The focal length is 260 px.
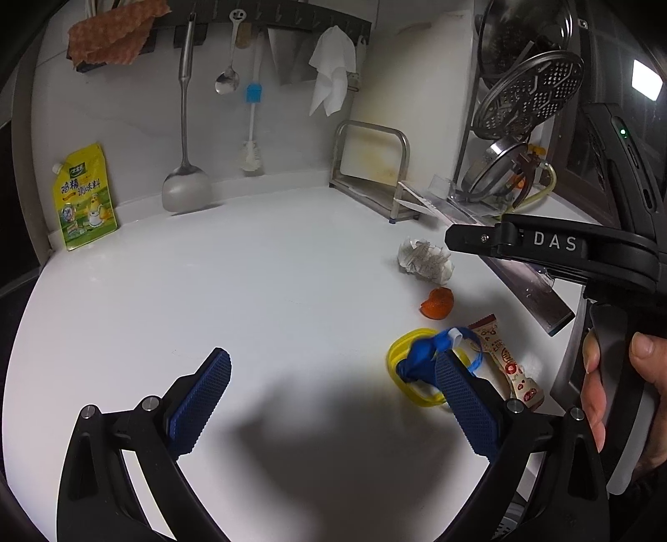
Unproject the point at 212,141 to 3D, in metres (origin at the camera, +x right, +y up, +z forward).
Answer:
(-0.229, 0.262, 0.394)

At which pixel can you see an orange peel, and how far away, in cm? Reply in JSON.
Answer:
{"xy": [437, 304], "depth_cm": 25.6}

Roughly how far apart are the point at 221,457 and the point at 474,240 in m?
0.221

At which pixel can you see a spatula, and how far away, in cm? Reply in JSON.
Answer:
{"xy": [184, 184], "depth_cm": 35.3}

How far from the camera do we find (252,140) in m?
0.434

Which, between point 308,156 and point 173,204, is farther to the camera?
point 308,156

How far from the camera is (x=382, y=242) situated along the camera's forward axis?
1.297ft

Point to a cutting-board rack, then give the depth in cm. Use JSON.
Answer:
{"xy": [371, 167], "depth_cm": 46.8}

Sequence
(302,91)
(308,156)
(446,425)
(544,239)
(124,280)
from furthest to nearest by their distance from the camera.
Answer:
1. (308,156)
2. (302,91)
3. (124,280)
4. (446,425)
5. (544,239)

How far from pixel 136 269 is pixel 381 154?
45.4 cm

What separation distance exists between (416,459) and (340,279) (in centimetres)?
21.2

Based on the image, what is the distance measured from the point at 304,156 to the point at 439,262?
392mm

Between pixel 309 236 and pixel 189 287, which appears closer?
pixel 189 287

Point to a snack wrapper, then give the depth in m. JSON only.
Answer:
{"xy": [511, 367], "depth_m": 0.176}

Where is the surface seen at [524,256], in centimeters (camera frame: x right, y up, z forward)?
(9.2, 1.1, 9.8)

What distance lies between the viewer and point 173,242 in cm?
33.4

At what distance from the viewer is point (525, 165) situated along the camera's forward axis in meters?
0.338

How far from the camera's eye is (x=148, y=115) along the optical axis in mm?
289

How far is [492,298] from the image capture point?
30.9 centimetres

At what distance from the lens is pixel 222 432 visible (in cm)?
14.7

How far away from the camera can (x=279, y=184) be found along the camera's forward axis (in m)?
0.526

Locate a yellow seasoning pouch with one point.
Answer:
(84, 200)
